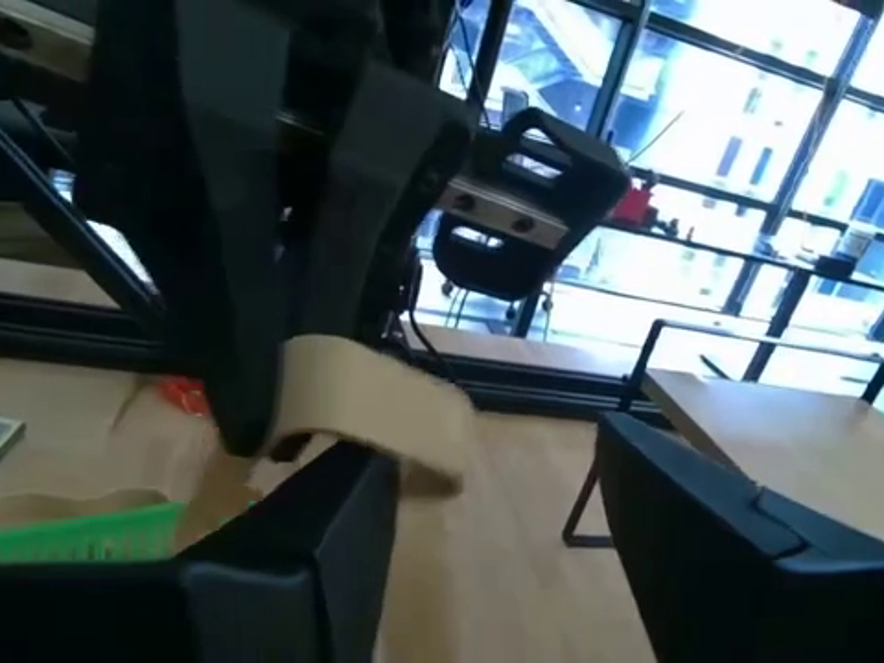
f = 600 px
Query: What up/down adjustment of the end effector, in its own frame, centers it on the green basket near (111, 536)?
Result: Down by 13.4 centimeters
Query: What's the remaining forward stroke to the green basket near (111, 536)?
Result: 13.2 centimeters
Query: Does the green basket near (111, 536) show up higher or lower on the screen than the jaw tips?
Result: Lower
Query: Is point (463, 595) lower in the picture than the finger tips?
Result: Yes
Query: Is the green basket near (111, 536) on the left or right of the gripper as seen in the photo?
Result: Left
